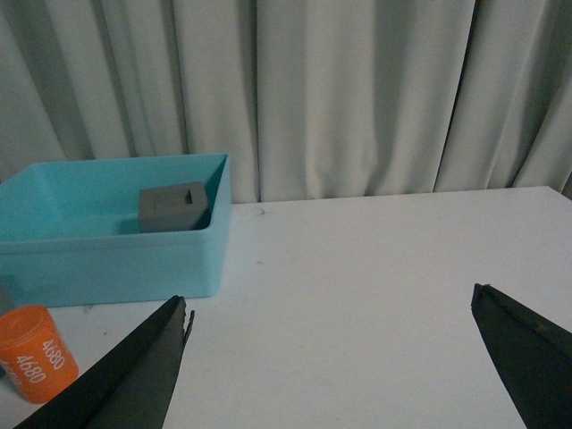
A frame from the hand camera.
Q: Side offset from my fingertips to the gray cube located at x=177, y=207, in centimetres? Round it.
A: 15 left
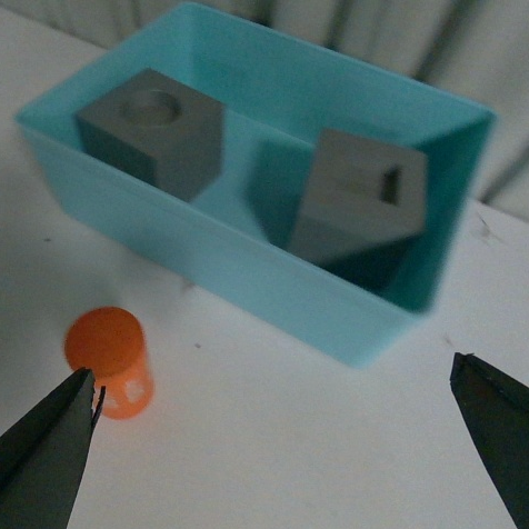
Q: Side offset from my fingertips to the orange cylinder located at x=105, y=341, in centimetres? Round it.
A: 7 left
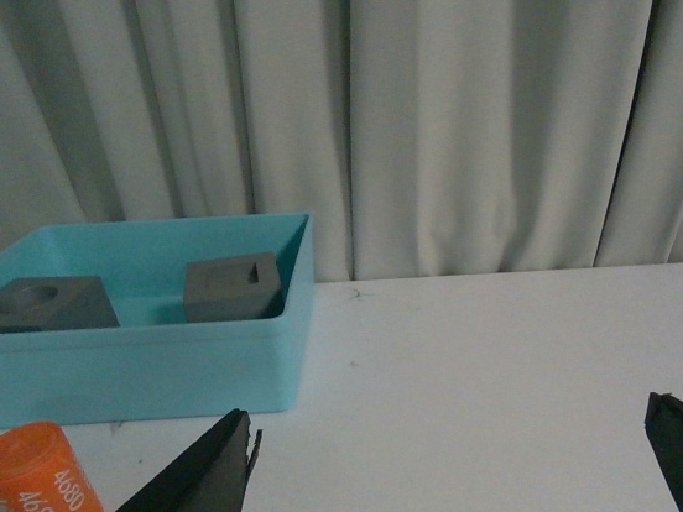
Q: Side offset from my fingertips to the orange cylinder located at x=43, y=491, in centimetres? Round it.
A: 22 left
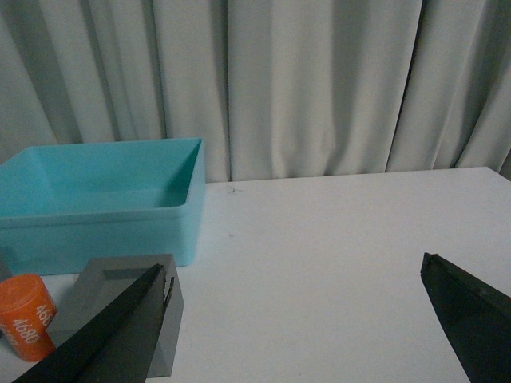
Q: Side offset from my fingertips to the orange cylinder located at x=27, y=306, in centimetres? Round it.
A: 22 left
